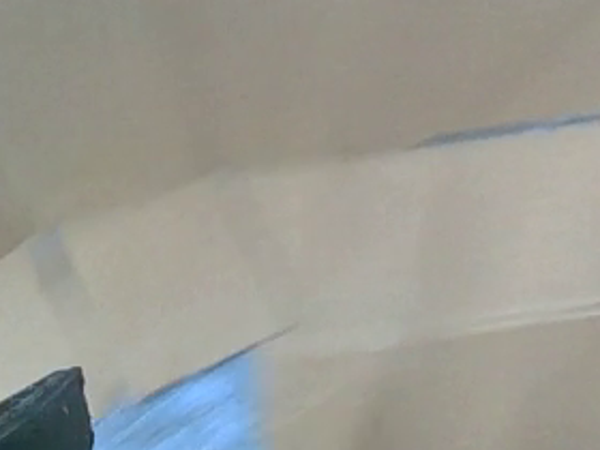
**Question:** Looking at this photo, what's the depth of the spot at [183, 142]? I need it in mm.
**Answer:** 289

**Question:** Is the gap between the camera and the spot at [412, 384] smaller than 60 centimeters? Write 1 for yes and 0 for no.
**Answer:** 1

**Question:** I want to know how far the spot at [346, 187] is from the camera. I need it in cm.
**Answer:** 29.1

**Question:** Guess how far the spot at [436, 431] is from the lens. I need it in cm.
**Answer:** 25.2

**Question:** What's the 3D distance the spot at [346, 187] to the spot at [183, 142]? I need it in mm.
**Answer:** 52

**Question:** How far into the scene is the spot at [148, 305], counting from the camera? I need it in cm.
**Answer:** 27.8

